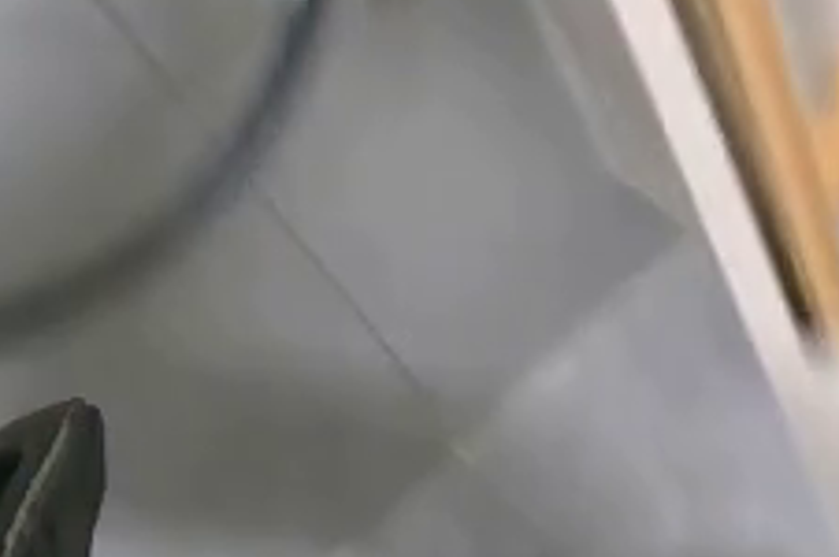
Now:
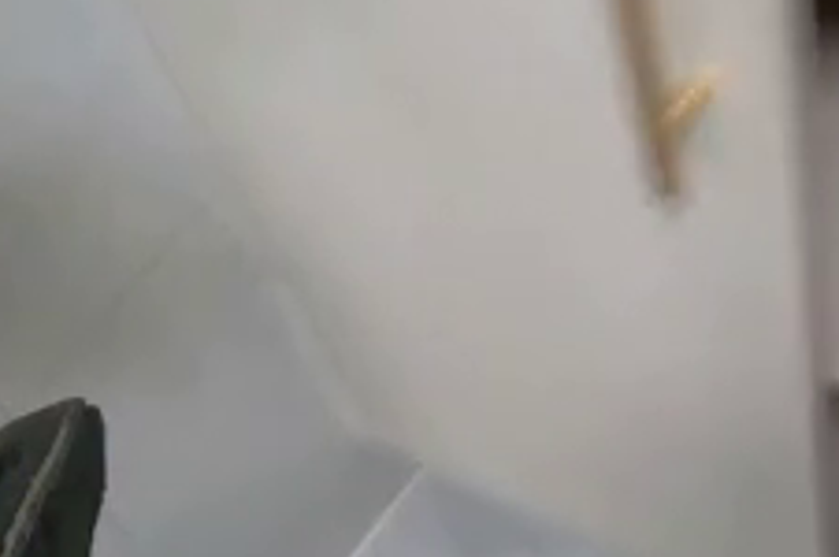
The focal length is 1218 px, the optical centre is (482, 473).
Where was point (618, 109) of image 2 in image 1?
out of view
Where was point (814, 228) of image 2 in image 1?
out of view
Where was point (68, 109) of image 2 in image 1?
out of view
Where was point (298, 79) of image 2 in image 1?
out of view
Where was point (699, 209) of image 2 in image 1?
out of view
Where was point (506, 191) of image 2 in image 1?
out of view
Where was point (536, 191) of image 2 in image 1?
out of view
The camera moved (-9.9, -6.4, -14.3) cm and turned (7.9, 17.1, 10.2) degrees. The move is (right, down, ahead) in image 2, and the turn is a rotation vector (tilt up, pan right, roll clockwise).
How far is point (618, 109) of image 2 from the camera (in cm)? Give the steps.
Match in image 1: out of view, so can't triangulate
Estimated depth ≈ 46.0 cm
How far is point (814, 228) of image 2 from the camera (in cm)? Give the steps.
Match in image 1: out of view, so can't triangulate
Estimated depth ≈ 46.1 cm
